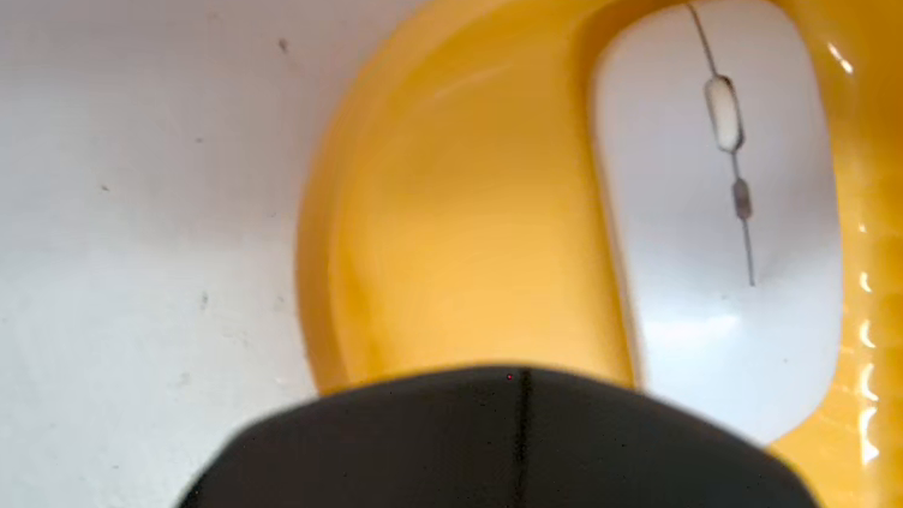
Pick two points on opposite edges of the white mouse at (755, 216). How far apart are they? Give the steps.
True size ~ 5.4 cm
Opposite edges: (613, 241), (835, 203)
Size in pixels = sqrt((835 - 613)**2 + (241 - 203)**2) = 225 px
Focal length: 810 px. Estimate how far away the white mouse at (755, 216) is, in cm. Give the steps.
Depth = focal length * true size / size in pixels = 810 * 5.4 / 225 = 19.4 cm
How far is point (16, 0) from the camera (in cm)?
16.6
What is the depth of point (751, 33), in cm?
18.2
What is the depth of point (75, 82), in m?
0.173
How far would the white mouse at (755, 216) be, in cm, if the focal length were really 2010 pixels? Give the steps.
Depth = focal length * true size / size in pixels = 2010 * 5.4 / 225 = 48.2 cm
